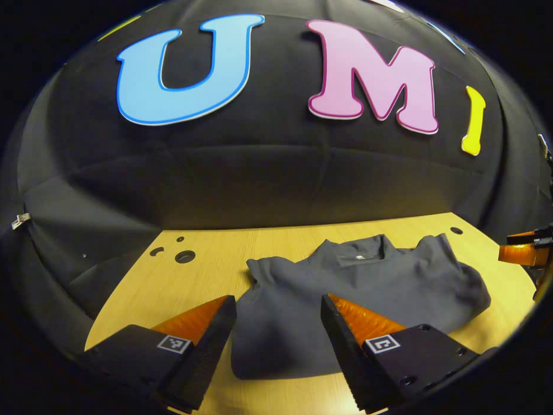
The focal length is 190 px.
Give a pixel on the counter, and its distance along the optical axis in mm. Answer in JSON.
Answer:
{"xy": [207, 275], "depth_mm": 357}

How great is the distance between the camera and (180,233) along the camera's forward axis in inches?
20.17

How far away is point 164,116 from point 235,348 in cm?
46.9

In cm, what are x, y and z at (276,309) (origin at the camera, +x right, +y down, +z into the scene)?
(0.0, 18.3, 26.0)

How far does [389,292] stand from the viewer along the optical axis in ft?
0.886

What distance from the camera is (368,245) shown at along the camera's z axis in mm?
413

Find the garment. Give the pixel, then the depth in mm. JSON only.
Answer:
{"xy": [368, 286], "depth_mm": 295}

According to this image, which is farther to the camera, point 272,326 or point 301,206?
point 301,206

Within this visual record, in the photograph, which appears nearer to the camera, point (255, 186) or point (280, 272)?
point (280, 272)

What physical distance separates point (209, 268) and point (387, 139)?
51.1 cm

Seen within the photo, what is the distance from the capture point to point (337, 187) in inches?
17.30

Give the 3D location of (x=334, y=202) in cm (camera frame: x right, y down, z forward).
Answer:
(14.8, -1.6, 47.1)

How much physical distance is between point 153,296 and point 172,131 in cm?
38.0

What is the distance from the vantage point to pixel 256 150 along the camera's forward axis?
0.369 meters

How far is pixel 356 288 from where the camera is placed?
0.298 metres

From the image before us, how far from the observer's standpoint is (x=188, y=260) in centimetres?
39.9

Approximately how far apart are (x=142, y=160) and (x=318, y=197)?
437 mm

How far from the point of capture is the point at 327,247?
41.3cm

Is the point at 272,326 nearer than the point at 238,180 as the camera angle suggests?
Yes
